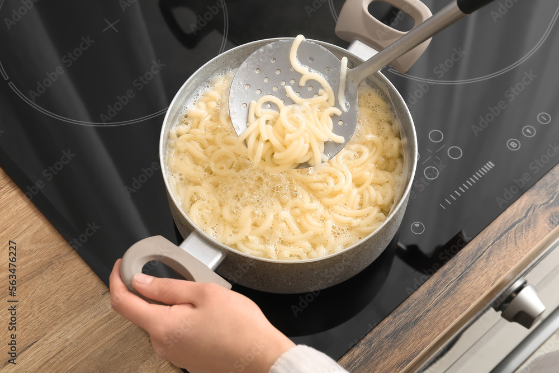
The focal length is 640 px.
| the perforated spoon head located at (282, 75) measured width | 10.8 cm |
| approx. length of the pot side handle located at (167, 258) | 7.7 cm |
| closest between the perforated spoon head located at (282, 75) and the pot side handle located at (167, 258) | the pot side handle |
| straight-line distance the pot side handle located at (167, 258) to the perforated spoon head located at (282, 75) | 19.1 cm |
